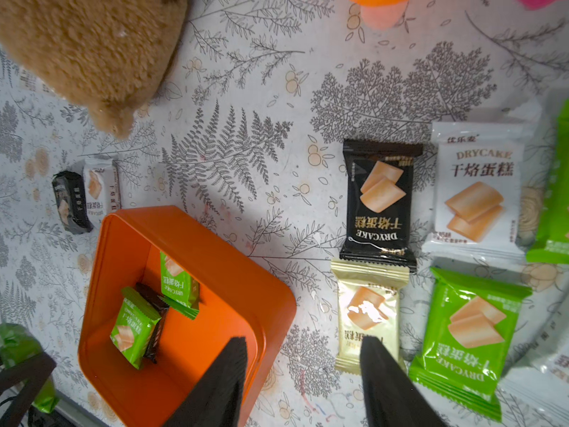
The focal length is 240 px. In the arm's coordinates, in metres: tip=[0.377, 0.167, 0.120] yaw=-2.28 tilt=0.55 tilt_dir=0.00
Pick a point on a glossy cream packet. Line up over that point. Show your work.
Glossy cream packet: at (369, 283)
Spot straight below the gripper: (348, 282)
Gap right in the picture: about 0.014 m
Gap up in the picture: about 0.002 m
Picture right, in the arm's axes = (cos(yaw), sin(yaw)) = (cos(-2.28), sin(-2.28)) = (-0.651, -0.759)
Picture up, in the arm's axes = (-sin(yaw), cos(yaw)) = (0.759, -0.651)
Move = gap right * picture right + gap up * picture up = 0.014 * (-0.651, -0.759) + 0.002 * (0.759, -0.651) = (-0.008, -0.012) m
New position = tip + move = (0.377, 0.167) + (-0.008, -0.012) = (0.369, 0.155) m
Length of the move = sqrt((-0.008)^2 + (-0.012)^2) = 0.014 m
Lined up before the move (within 0.02 m)? 0.014 < 0.02, so yes
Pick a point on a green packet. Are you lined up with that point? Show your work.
Green packet: at (457, 367)
Spot straight below the gripper: (348, 282)
Gap right in the picture: about 0.070 m
Gap up in the picture: about -0.045 m
Picture right, in the arm's axes = (cos(yaw), sin(yaw)) = (cos(-2.28), sin(-2.28)) = (-0.651, -0.759)
Picture up, in the arm's axes = (-sin(yaw), cos(yaw)) = (0.759, -0.651)
Move = gap right * picture right + gap up * picture up = 0.070 * (-0.651, -0.759) + (-0.045) * (0.759, -0.651) = (-0.080, -0.024) m
New position = tip + move = (0.377, 0.167) + (-0.080, -0.024) = (0.297, 0.143) m
Length of the move = sqrt((-0.080)^2 + (-0.024)^2) = 0.084 m
Lined up (within 0.02 m)? 0.084 >= 0.02, so no
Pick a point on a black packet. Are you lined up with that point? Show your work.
Black packet: at (378, 232)
Spot straight below the gripper: (348, 282)
Gap right in the picture: about 0.020 m
Gap up in the picture: about 0.036 m
Picture right, in the arm's axes = (cos(yaw), sin(yaw)) = (cos(-2.28), sin(-2.28)) = (-0.651, -0.759)
Picture up, in the arm's axes = (-sin(yaw), cos(yaw)) = (0.759, -0.651)
Move = gap right * picture right + gap up * picture up = 0.020 * (-0.651, -0.759) + 0.036 * (0.759, -0.651) = (0.014, -0.039) m
New position = tip + move = (0.377, 0.167) + (0.014, -0.039) = (0.391, 0.128) m
Length of the move = sqrt(0.014^2 + (-0.039)^2) = 0.041 m
Lined up (within 0.02 m)? 0.041 >= 0.02, so no
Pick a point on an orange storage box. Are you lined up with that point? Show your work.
Orange storage box: at (248, 306)
Spot straight below the gripper: (348, 282)
Gap right in the picture: about -0.066 m
Gap up in the picture: about -0.016 m
Picture right, in the arm's axes = (cos(yaw), sin(yaw)) = (cos(-2.28), sin(-2.28)) = (-0.651, -0.759)
Picture up, in the arm's axes = (-sin(yaw), cos(yaw)) = (0.759, -0.651)
Move = gap right * picture right + gap up * picture up = -0.066 * (-0.651, -0.759) + (-0.016) * (0.759, -0.651) = (0.031, 0.061) m
New position = tip + move = (0.377, 0.167) + (0.031, 0.061) = (0.408, 0.228) m
Length of the move = sqrt(0.031^2 + 0.061^2) = 0.068 m
Lined up (within 0.02 m)? 0.068 >= 0.02, so no
